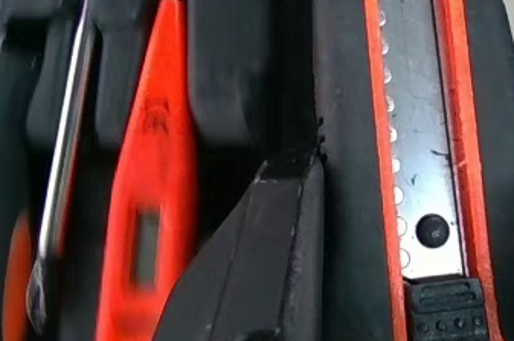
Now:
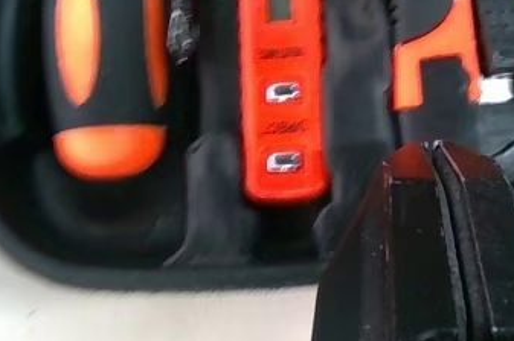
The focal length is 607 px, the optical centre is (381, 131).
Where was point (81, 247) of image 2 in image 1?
out of view
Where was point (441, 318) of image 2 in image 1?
on the gripper
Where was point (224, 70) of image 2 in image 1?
[82, 334]
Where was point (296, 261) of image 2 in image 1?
out of view
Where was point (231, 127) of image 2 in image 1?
out of view
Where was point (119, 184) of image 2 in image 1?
out of view
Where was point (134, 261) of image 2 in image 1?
out of view
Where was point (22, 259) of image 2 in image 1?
out of view
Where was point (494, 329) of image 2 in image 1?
on the gripper
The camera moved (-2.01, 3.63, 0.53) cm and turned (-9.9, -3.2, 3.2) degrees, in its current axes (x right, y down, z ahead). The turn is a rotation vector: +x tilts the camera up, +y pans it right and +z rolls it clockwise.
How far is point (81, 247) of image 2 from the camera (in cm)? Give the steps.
Match in image 1: out of view, so can't triangulate
Depth by eye ≈ 11.8 cm
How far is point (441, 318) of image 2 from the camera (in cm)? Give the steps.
Match in image 1: it moves with the camera, so can't triangulate
Depth by eye ≈ 6.0 cm
